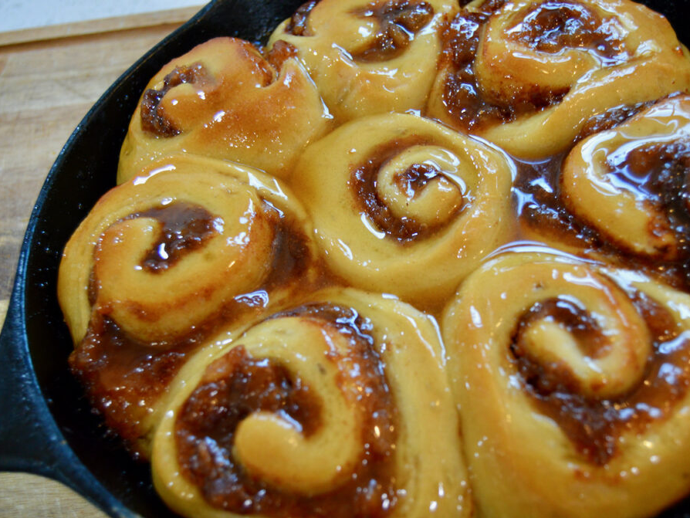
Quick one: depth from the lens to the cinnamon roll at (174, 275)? approximately 24.8 centimetres
